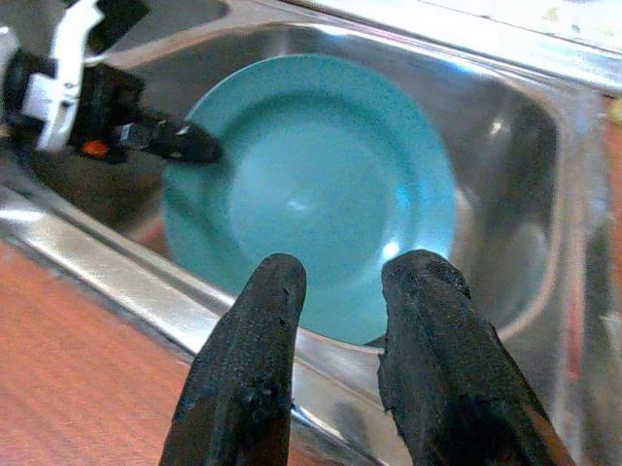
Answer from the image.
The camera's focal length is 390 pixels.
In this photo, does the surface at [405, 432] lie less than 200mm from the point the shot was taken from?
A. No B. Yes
B
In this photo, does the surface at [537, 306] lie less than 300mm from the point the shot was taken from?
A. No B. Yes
B
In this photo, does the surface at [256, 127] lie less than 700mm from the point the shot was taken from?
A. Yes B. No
A
